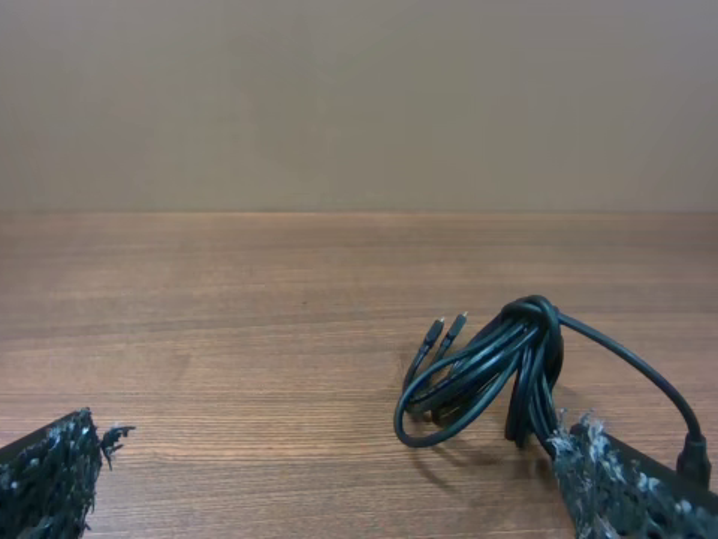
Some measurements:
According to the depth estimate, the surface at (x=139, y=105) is 54.6 centimeters from the camera.
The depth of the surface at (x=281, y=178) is 60.4 centimeters.
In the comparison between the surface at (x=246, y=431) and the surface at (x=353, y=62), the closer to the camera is the surface at (x=246, y=431).
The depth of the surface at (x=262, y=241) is 54.2 centimeters.
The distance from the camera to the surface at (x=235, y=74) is 53.9 centimeters.
